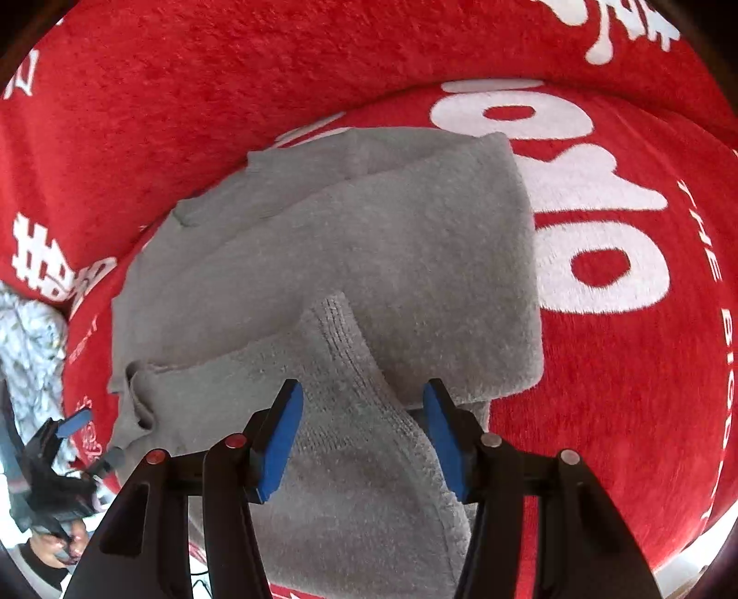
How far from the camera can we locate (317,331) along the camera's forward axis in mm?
142

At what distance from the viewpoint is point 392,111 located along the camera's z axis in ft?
0.623

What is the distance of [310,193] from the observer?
0.188m

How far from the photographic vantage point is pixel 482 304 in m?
0.127

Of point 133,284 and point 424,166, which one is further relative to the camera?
point 133,284

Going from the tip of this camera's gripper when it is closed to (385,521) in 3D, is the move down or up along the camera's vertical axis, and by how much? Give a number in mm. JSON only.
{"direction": "down", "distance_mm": 66}

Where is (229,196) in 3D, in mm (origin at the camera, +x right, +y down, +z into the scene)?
(-125, -110, 232)

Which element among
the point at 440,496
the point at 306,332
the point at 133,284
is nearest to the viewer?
the point at 440,496

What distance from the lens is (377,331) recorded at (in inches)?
5.65

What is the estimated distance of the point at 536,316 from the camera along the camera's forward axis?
0.381ft

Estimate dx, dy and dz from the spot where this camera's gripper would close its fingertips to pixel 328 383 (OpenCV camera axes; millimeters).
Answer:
(-18, -2, 9)

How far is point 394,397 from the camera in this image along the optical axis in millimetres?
129

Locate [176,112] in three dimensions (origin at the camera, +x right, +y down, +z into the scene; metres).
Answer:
(-0.151, -0.164, 0.151)

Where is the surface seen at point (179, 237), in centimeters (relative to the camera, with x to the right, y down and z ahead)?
(-19.7, -8.1, 25.3)

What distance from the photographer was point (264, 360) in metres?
0.156

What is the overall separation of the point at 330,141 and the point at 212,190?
0.145 m

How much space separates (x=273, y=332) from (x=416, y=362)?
87 millimetres

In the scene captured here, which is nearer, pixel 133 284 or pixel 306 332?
pixel 306 332

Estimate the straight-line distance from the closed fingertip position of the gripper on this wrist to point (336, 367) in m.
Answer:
0.018

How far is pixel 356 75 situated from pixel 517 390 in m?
0.240

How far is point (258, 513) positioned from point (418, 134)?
10.61 inches

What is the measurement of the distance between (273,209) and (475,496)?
21.3 cm

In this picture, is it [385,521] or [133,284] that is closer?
[385,521]

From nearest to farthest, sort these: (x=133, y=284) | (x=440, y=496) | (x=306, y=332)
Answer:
1. (x=440, y=496)
2. (x=306, y=332)
3. (x=133, y=284)

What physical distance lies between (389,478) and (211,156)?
0.299 meters

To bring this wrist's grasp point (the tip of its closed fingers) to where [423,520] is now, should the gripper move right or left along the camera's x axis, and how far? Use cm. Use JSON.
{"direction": "right", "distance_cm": 2.8}

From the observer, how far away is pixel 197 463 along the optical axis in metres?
0.070
